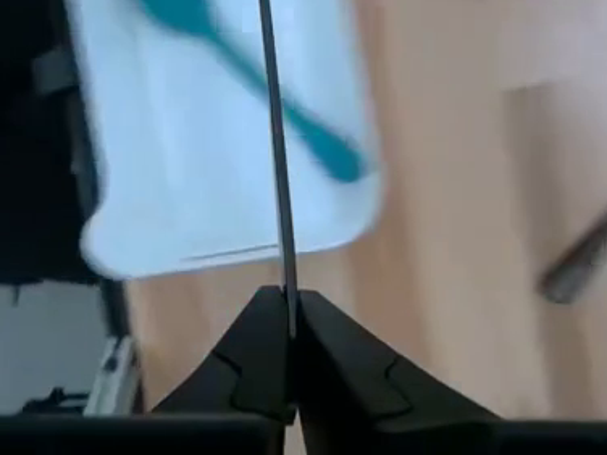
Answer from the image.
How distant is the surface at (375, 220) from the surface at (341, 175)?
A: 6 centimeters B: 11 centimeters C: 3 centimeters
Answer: C
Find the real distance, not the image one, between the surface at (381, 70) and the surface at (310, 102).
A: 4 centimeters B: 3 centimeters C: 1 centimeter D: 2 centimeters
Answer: A
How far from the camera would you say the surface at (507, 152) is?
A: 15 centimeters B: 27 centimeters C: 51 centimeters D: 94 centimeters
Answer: B
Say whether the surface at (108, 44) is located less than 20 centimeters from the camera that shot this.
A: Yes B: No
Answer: B
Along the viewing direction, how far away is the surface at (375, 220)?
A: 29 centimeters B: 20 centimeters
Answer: A
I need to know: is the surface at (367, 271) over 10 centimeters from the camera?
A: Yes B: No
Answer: A
